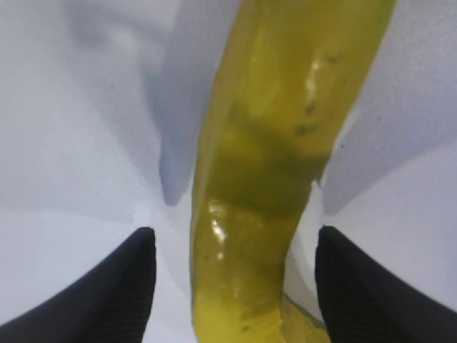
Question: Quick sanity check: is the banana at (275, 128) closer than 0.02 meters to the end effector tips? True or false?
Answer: False

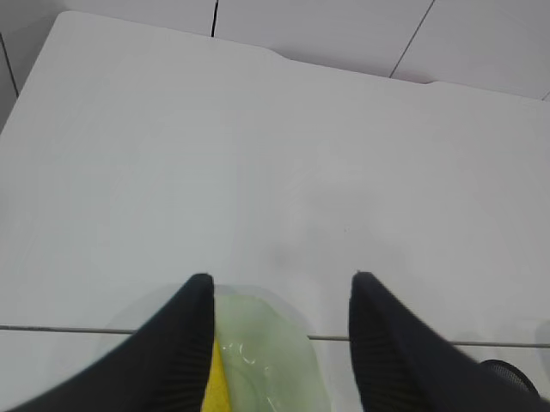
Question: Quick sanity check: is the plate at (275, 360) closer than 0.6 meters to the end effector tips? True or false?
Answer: True

